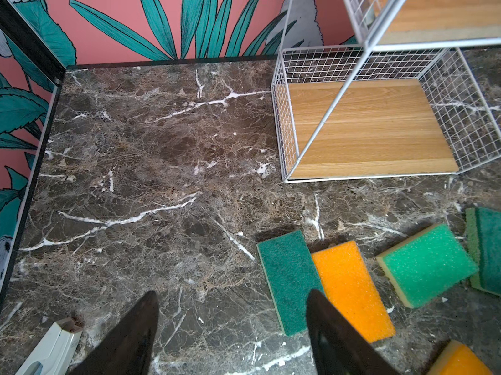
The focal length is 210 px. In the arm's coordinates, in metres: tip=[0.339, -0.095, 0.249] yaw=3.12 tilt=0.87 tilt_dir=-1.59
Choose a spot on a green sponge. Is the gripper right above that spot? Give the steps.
Green sponge: pixel (290, 270)
Going straight down, the gripper lands at: (228, 285)
Gap right in the image ≈ 0.088 m
Gap up in the image ≈ 0.019 m
Image right, in the arm's axes = (cos(yaw), sin(yaw)) = (cos(3.12), sin(3.12)) = (-1.000, 0.022)
Image up, in the arm's axes = (-sin(yaw), cos(yaw)) = (-0.022, -1.000)
Move = gap right · image right + gap up · image up = 0.088 · (-1.000, 0.022) + 0.019 · (-0.022, -1.000) = (-0.088, -0.017) m
Target = tip + move = (0.339, -0.095) + (-0.088, -0.017) = (0.251, -0.112) m
Length of the move = √((-0.088)² + (-0.017)²) = 0.090 m
Lined up (within 0.02 m)? 0.090 ≥ 0.02, so no
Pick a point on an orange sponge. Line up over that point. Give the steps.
Orange sponge: pixel (350, 289)
Going straight down, the gripper lands at: (228, 285)
Gap right in the image ≈ 0.169 m
Gap up in the image ≈ -0.005 m
Image right, in the arm's axes = (cos(yaw), sin(yaw)) = (cos(3.12), sin(3.12)) = (-1.000, 0.022)
Image up, in the arm's axes = (-sin(yaw), cos(yaw)) = (-0.022, -1.000)
Move = gap right · image right + gap up · image up = 0.169 · (-1.000, 0.022) + (-0.005) · (-0.022, -1.000) = (-0.169, 0.009) m
Target = tip + move = (0.339, -0.095) + (-0.169, 0.009) = (0.170, -0.086) m
Length of the move = √((-0.169)² + 0.009²) = 0.169 m
Lined up before moving (within 0.02 m)? 0.169 ≥ 0.02, so no
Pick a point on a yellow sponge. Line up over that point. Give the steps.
Yellow sponge: pixel (457, 361)
Going straight down, the gripper lands at: (228, 285)
Gap right in the image ≈ 0.290 m
Gap up in the image ≈ -0.083 m
Image right, in the arm's axes = (cos(yaw), sin(yaw)) = (cos(3.12), sin(3.12)) = (-1.000, 0.022)
Image up, in the arm's axes = (-sin(yaw), cos(yaw)) = (-0.022, -1.000)
Move = gap right · image right + gap up · image up = 0.290 · (-1.000, 0.022) + (-0.083) · (-0.022, -1.000) = (-0.288, 0.089) m
Target = tip + move = (0.339, -0.095) + (-0.288, 0.089) = (0.051, -0.006) m
Length of the move = √((-0.288)² + 0.089²) = 0.301 m
Lined up before moving (within 0.02 m)? 0.301 ≥ 0.02, so no
